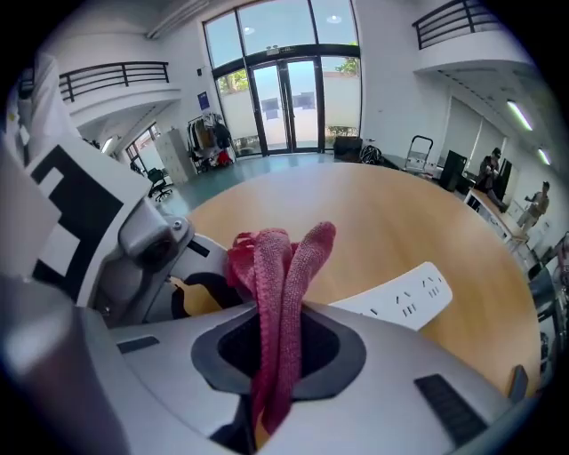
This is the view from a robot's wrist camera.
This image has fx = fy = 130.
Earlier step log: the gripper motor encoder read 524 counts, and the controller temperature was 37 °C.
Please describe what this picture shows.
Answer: A grey gripper holds a pinkish-red cloth over a round wooden table on which a white power strip lies, in a bright hall with tall glass doors and people working on the right.
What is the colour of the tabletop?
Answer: The tabletop is a light wooden brown.
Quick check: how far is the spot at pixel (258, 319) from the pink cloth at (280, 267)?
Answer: 0.04 m.
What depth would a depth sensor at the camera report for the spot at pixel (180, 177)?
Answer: 3.28 m.
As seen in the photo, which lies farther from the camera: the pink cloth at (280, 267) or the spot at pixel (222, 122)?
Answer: The spot at pixel (222, 122).
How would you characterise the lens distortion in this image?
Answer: Strong fisheye distortion with dark corners.
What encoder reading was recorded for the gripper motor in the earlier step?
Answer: The gripper motor encoder reading was 524 counts.
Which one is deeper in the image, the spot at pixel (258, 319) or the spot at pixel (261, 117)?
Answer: The spot at pixel (261, 117).
